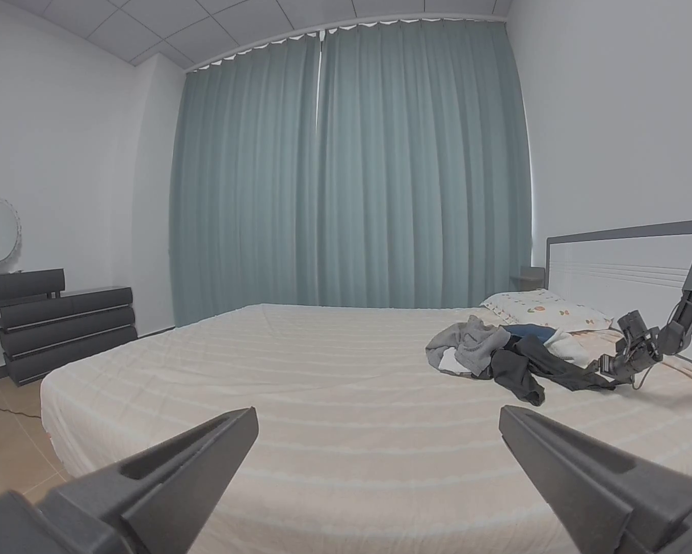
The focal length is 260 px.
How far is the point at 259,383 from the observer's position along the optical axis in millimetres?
665

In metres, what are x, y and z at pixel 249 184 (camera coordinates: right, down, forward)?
(-0.857, -0.806, 2.220)

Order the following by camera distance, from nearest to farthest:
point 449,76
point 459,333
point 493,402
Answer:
1. point 493,402
2. point 459,333
3. point 449,76

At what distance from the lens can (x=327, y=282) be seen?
210.5cm

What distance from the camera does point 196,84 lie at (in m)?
2.336

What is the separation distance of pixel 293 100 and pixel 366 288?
5.781 ft

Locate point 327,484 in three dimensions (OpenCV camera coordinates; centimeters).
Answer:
(-3.4, 31.0, 33.4)

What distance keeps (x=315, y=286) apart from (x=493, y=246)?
1427 mm

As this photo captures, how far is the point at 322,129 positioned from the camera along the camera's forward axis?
202.5 cm

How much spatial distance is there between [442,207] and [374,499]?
187.8 cm

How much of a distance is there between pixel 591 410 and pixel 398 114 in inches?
85.35

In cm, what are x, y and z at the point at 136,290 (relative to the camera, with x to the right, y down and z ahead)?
(-198.5, 11.8, 216.8)

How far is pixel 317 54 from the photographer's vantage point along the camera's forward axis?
78.39 inches

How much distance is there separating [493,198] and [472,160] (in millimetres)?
331

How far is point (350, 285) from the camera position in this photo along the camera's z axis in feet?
6.762

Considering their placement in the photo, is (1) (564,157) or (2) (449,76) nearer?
(1) (564,157)

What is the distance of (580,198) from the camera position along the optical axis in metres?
1.052

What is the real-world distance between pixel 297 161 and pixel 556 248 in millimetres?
2005

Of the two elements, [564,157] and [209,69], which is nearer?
[564,157]

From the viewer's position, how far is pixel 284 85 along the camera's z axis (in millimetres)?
2084

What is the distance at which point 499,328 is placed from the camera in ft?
2.298

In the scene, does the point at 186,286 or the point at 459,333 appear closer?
the point at 459,333

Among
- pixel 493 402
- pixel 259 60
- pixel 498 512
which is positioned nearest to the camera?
pixel 498 512
